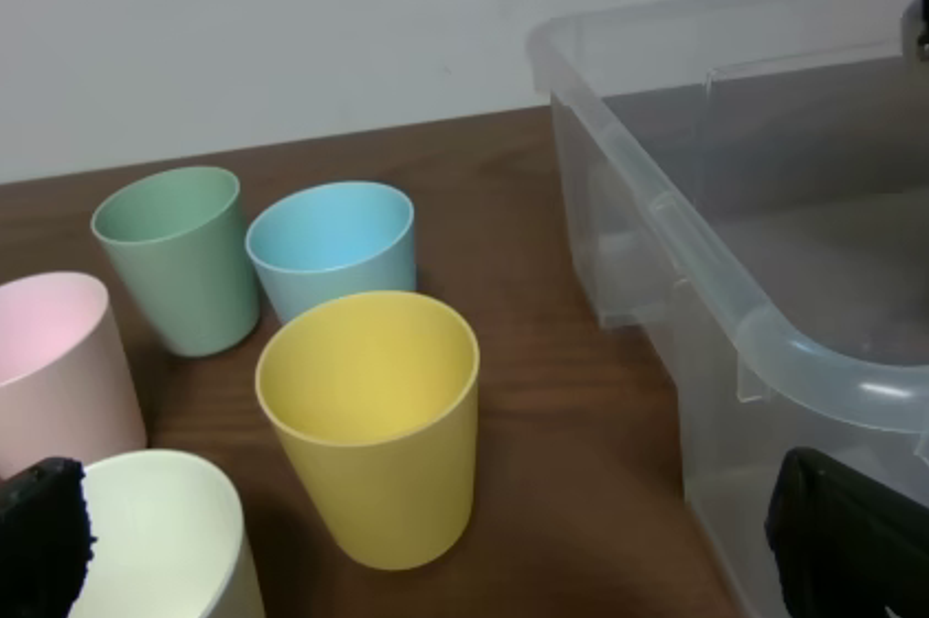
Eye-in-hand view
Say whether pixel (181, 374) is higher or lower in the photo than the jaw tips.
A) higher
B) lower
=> A
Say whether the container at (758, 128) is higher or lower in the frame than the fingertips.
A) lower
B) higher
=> B
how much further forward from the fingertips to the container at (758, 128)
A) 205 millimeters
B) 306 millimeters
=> B
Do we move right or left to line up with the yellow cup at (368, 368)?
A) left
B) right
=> A
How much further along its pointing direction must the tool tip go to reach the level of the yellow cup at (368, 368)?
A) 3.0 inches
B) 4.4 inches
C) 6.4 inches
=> C
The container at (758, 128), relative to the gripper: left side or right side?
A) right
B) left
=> A
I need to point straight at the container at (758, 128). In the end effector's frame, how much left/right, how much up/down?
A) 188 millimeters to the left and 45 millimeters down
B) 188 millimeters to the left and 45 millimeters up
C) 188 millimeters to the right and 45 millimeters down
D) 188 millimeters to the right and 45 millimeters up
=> C
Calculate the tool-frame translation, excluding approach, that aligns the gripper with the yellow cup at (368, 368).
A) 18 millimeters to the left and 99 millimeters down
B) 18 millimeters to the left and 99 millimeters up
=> A
